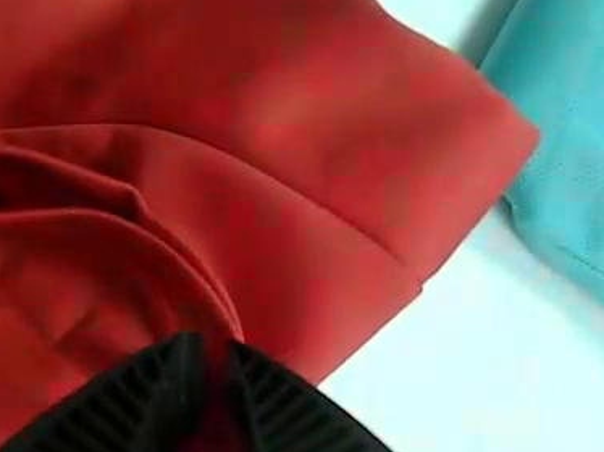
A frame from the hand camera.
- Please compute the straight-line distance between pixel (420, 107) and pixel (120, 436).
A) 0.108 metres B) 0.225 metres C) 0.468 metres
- A)
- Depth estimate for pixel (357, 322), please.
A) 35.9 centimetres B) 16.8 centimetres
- B)
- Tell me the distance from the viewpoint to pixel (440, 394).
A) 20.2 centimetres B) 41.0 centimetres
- A)
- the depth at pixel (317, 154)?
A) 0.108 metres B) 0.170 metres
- B)
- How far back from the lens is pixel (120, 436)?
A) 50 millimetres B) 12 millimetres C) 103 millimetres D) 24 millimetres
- C)
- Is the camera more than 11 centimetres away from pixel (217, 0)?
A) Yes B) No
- A)
